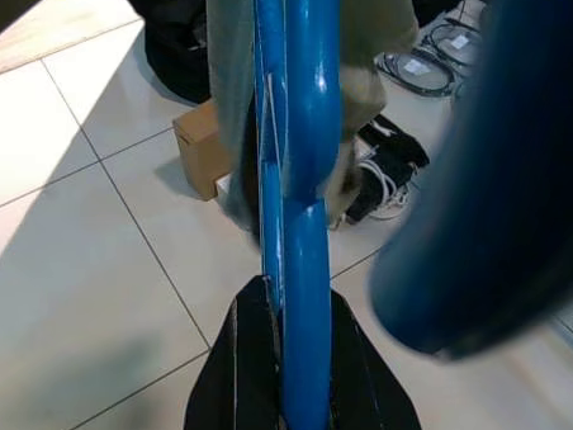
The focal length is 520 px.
- is the spot at (19, 264) nearer to camera compared to the spot at (487, 250)
- no
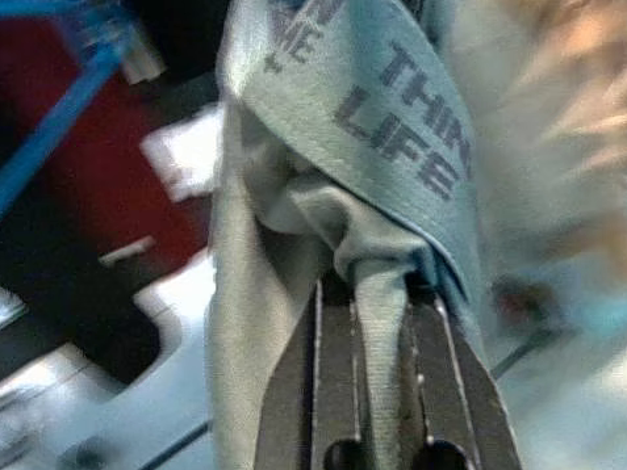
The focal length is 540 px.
- is the spot at (15, 398) nearer to camera compared to the spot at (396, 341)
- no
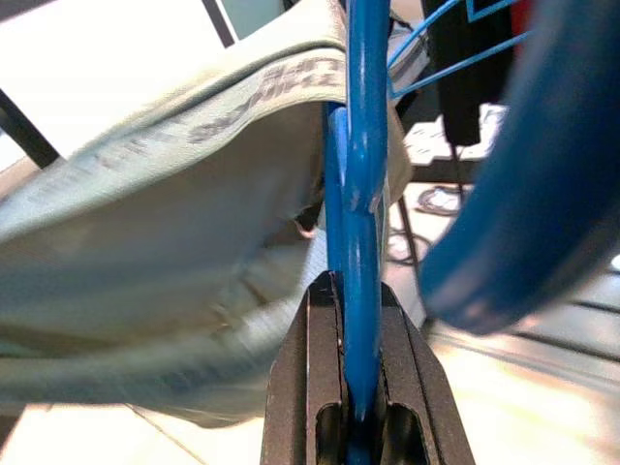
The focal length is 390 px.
- is the spot at (583, 177) nearer to camera compared to the spot at (323, 283)
- yes
